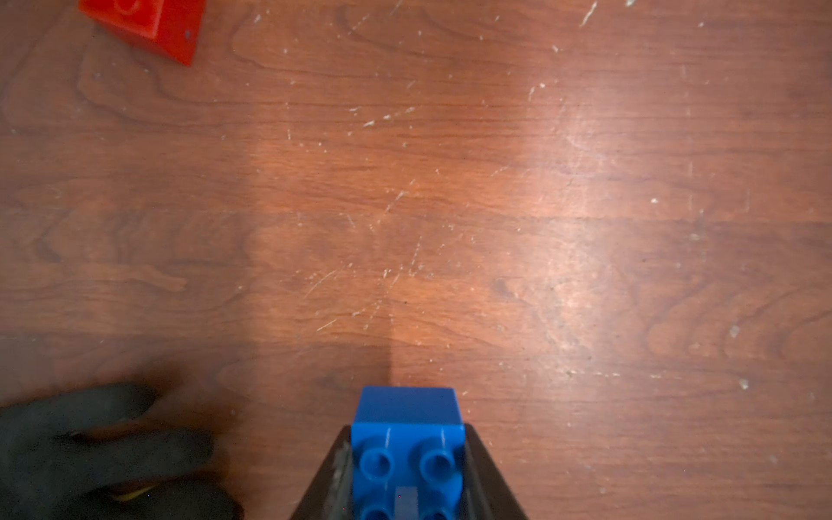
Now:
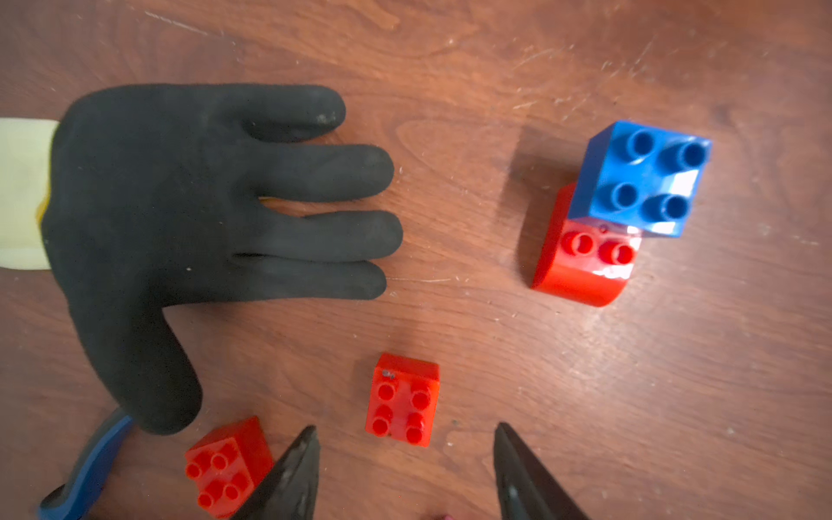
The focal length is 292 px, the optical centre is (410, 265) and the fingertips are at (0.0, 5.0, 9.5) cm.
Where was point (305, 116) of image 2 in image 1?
[107, 423]
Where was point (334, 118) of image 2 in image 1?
[135, 415]
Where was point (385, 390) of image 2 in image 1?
out of view
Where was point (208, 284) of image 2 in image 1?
out of view
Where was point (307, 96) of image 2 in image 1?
[100, 407]
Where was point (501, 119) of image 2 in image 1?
[309, 342]
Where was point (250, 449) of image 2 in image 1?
out of view
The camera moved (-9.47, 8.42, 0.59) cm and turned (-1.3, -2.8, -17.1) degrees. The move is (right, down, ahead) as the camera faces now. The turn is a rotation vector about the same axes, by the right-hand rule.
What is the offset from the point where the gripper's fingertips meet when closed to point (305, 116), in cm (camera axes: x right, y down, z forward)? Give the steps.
Match in image 1: (107, 423)
Lens distortion: small, but non-square pixels can throw off triangulation
Estimated depth ≈ 13.4 cm
Right of the camera ≈ -4.8 cm
Down from the camera ≈ -6.4 cm
From the fingertips = (right, down, depth) - fingertips = (-4.8, -6.4, 13.4) - (0.0, 5.0, 9.5) = (-4.8, -11.4, 3.9) cm
Is that point where the fingertips would close? no
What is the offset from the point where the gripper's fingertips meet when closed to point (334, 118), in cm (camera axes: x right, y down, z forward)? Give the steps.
Match in image 1: (135, 415)
Lens distortion: small, but non-square pixels can throw off triangulation
Estimated depth ≈ 13.4 cm
Right of the camera ≈ -3.5 cm
Down from the camera ≈ -6.3 cm
From the fingertips = (right, down, depth) - fingertips = (-3.5, -6.3, 13.4) - (0.0, 5.0, 9.5) = (-3.5, -11.3, 3.9) cm
Is that point where the fingertips would close? no
